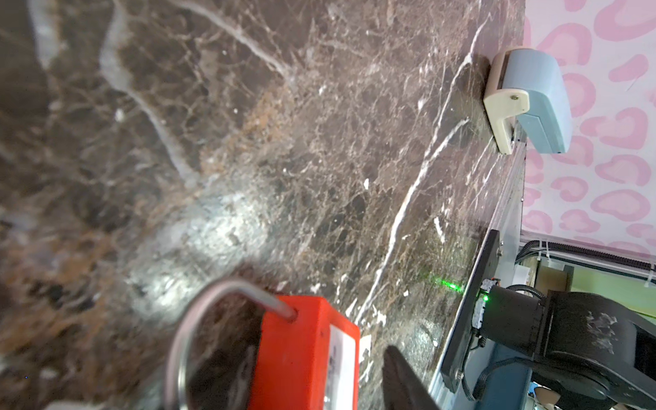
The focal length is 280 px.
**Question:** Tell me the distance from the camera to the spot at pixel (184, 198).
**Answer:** approx. 0.07 meters

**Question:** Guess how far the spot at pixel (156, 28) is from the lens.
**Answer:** approx. 0.06 meters

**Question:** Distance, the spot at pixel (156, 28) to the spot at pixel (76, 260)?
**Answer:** approx. 0.05 meters

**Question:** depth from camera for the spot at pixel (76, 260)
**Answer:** approx. 0.06 meters

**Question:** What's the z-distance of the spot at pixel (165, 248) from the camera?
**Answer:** approx. 0.07 meters

